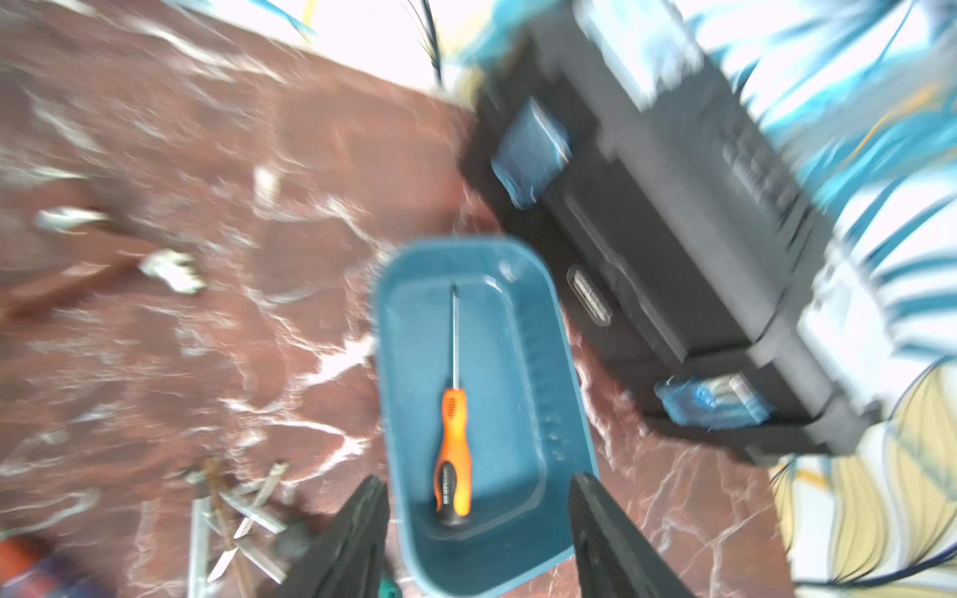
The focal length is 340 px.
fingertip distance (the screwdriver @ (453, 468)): 210 millimeters.
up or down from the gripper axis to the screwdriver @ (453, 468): Down.
